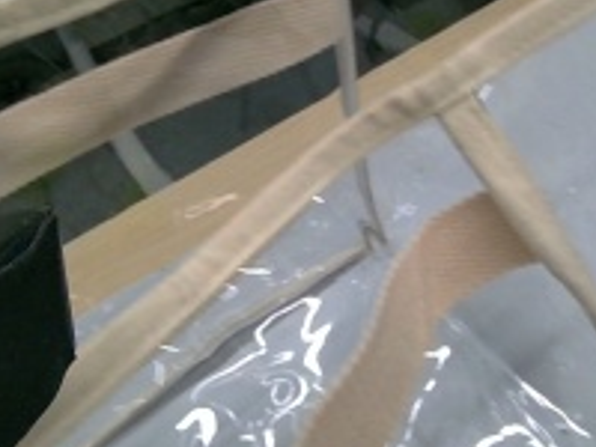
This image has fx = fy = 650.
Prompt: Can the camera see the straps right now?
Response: Yes

